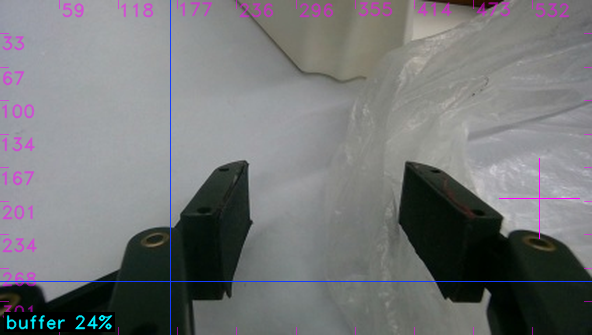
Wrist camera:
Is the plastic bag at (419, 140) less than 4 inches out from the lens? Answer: no
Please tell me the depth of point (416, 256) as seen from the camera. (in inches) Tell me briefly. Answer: Roughly 3.6 inches.
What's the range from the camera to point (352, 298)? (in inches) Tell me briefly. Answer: Roughly 3.8 inches.
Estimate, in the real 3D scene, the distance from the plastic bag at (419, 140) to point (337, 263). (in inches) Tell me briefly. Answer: The distance is about 2.5 inches.
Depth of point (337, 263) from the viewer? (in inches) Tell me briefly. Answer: The depth is 4.3 inches.
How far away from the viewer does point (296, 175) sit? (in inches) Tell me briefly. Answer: I'd estimate 5.2 inches.
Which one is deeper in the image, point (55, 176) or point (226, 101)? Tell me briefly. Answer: That would be point (226, 101).
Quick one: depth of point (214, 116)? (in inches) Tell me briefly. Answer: That's 5.8 inches.
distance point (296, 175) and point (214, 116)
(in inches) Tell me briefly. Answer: ~2.0 inches
